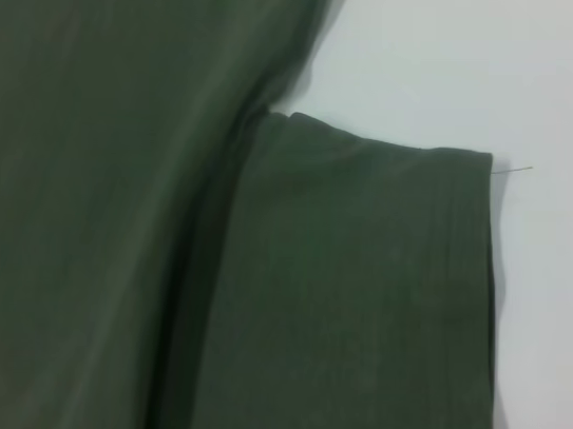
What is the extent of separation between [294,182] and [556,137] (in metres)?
0.106

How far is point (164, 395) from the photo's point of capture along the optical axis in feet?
0.731

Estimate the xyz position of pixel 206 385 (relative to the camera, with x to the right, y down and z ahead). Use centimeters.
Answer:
(-2.8, 6.0, 22.3)

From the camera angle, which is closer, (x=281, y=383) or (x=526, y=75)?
(x=281, y=383)

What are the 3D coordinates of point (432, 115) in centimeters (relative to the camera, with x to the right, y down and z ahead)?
(6.1, -4.2, 26.9)

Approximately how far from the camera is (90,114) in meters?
0.290

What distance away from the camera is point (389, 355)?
220 mm

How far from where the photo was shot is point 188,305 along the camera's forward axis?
0.783ft

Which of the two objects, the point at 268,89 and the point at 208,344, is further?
the point at 268,89

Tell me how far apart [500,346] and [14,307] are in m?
0.180

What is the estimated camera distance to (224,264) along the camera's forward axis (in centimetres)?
24.6

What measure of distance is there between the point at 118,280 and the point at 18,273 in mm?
43

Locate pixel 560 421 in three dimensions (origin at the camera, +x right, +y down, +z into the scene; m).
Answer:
(0.089, 0.067, 0.207)

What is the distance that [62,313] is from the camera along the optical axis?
0.801 feet

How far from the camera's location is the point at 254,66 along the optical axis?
0.286 meters

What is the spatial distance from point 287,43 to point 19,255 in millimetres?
147

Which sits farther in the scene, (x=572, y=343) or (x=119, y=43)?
(x=119, y=43)

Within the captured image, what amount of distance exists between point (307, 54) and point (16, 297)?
0.161 meters

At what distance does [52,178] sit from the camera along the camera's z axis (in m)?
0.274

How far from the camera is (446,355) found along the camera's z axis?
0.218 metres

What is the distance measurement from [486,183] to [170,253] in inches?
4.95

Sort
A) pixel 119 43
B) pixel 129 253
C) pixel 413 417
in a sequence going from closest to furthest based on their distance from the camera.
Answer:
pixel 413 417, pixel 129 253, pixel 119 43

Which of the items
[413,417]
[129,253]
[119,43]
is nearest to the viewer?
[413,417]
